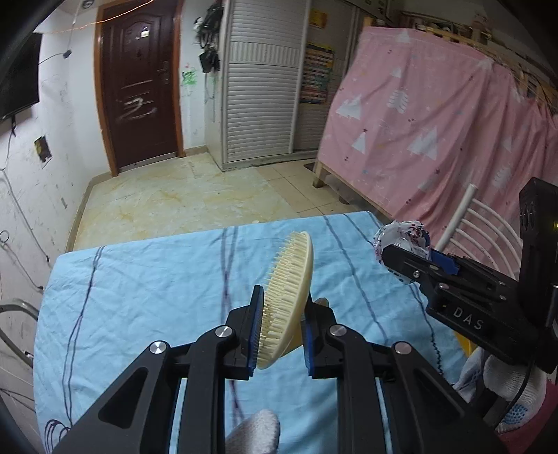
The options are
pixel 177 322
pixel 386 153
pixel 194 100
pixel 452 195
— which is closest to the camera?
pixel 177 322

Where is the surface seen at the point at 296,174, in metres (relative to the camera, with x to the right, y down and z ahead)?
(0.164, -0.626, 2.041)

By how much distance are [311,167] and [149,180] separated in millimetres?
1668

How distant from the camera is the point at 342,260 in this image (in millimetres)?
287

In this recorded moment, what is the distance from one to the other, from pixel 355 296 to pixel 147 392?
0.247 metres

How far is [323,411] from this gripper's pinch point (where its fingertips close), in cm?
13.2

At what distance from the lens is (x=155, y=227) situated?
4.401 ft

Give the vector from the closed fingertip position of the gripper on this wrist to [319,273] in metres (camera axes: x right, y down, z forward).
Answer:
(0.051, 0.011, 0.138)

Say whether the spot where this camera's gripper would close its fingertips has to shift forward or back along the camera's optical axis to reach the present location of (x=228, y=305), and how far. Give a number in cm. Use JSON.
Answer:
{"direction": "forward", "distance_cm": 9.4}

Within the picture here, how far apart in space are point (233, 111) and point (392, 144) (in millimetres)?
1293

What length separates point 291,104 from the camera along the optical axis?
70.14 inches

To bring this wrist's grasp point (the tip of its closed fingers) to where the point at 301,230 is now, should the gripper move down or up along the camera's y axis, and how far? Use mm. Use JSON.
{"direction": "up", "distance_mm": 46}

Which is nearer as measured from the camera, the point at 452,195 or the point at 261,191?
the point at 452,195

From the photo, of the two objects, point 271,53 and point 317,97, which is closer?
point 271,53

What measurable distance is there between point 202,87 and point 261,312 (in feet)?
7.996

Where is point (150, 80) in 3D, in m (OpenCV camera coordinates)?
(-1.309, -1.585, 1.419)

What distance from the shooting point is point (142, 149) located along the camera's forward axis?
1.880 m

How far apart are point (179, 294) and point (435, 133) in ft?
4.611

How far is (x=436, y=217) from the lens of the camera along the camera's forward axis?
1028 mm

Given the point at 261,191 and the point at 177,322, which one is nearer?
the point at 177,322

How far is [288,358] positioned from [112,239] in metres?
1.598

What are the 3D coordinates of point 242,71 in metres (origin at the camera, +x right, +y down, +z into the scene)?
(-0.307, -1.360, 1.352)

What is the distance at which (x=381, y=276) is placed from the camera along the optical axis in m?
0.273

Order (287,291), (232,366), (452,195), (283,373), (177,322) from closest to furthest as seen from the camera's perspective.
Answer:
(232,366) → (287,291) → (283,373) → (177,322) → (452,195)

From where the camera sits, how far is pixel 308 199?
68.47 inches

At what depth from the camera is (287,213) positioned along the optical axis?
1.577 metres

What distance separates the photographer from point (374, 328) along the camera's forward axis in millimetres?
216
